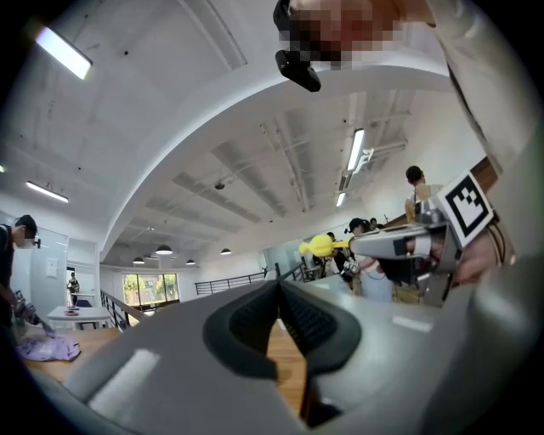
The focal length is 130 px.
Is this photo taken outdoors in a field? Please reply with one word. No
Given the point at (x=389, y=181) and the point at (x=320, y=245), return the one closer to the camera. the point at (x=320, y=245)
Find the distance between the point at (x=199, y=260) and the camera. 23.0ft
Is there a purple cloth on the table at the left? Yes, there is.
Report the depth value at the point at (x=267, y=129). 6.7ft
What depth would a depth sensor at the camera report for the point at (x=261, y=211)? 19.1ft
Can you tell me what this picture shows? A fisheye view from a gripper with dark jaws in a bright white room, with several people around, a black-and-white square marker on another device at the right, and a table with a purple cloth at the left.
